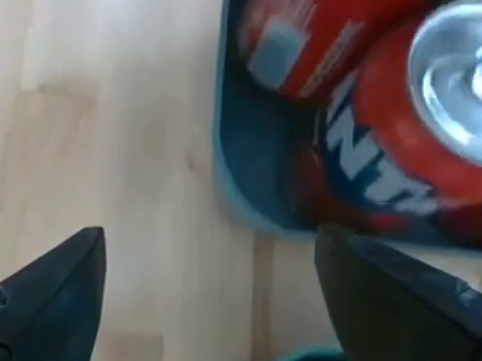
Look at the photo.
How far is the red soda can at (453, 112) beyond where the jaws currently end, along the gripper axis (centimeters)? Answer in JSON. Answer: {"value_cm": 3.6}
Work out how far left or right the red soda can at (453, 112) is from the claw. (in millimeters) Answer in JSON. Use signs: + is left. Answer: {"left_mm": -68}
